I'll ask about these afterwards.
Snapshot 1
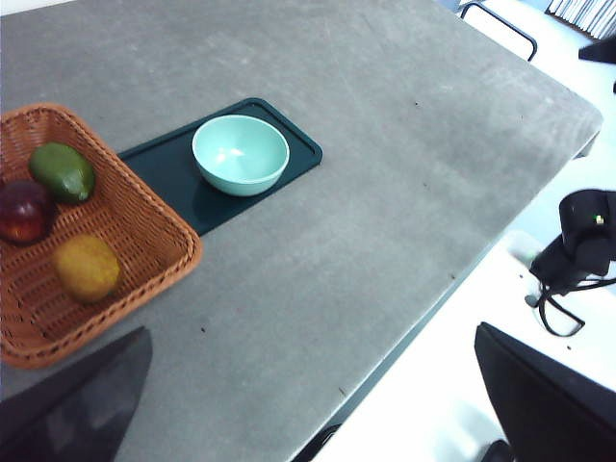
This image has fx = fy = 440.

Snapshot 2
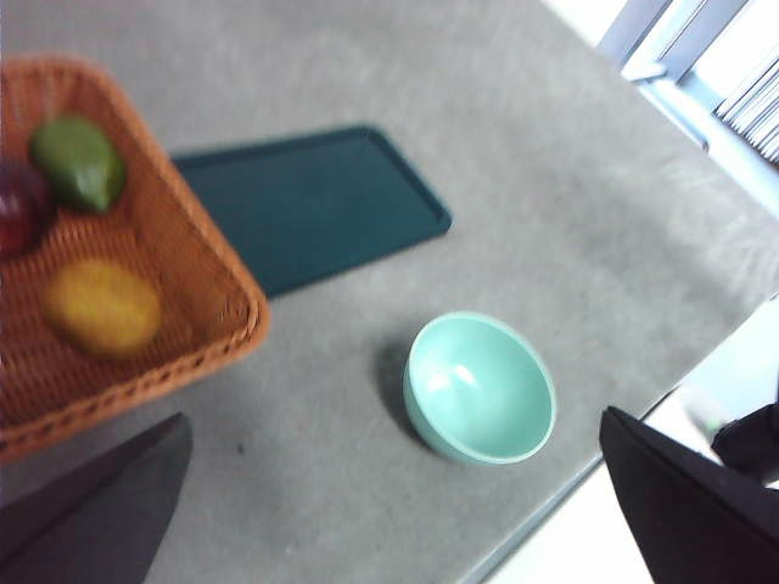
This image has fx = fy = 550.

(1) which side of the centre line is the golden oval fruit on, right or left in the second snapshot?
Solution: left
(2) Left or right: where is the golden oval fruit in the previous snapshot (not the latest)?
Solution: left
